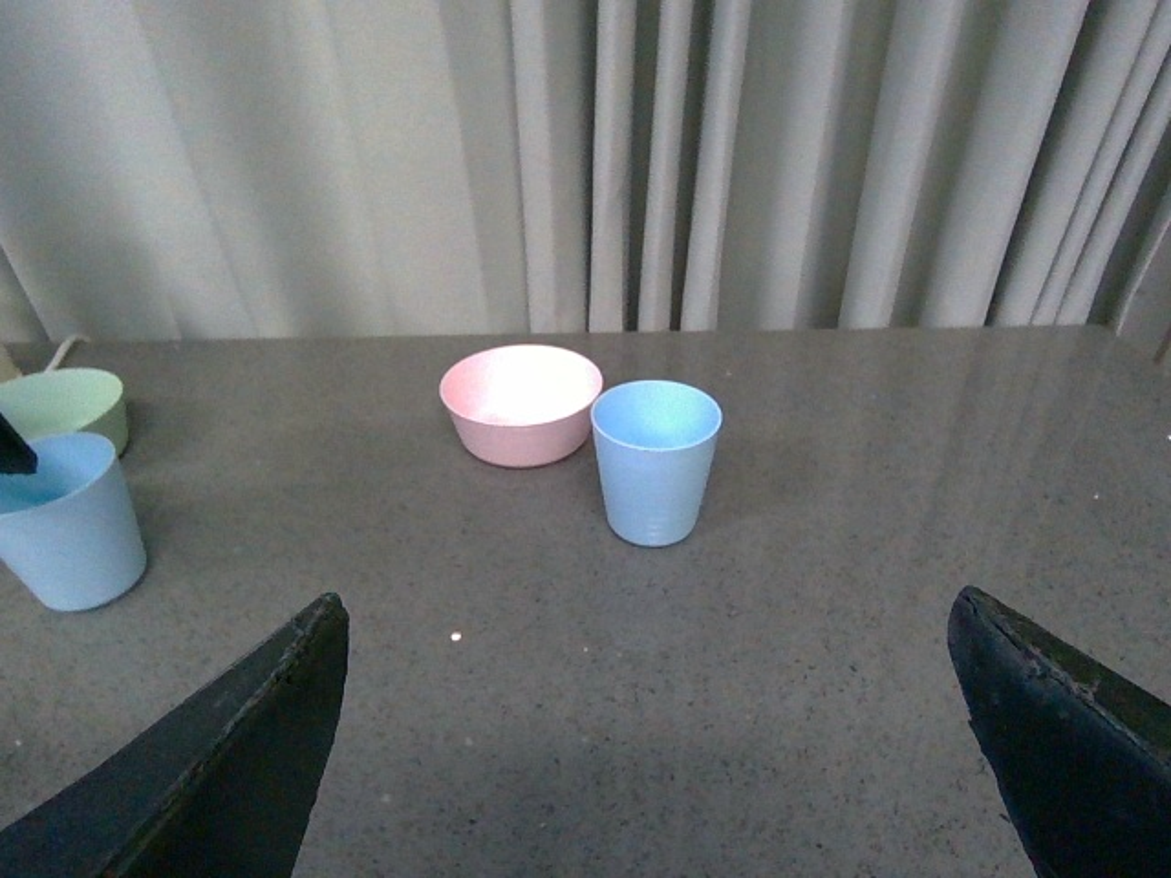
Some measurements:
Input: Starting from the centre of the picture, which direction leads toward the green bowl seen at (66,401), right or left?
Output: left
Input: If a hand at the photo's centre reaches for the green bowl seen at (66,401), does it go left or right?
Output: left
